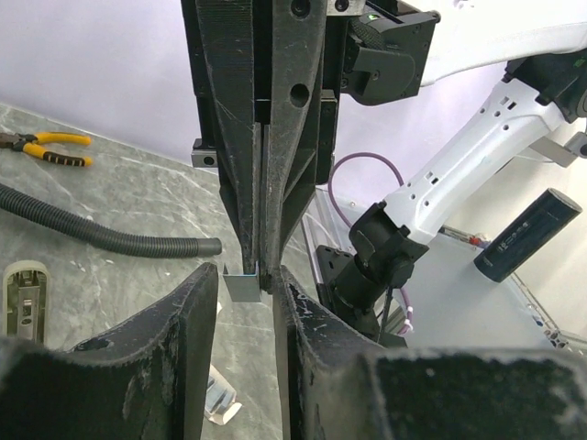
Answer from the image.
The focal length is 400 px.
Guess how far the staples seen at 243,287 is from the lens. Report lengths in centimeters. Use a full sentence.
The estimated depth of the staples seen at 243,287 from the camera is 15.7 centimeters.

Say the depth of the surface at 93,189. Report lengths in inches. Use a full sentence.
The depth of the surface at 93,189 is 20.2 inches.

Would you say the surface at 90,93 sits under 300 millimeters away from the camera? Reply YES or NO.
NO

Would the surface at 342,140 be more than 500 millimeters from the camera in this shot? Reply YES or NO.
YES

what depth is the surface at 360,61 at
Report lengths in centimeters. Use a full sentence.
The camera sees the surface at 360,61 at a depth of 25.8 centimeters.

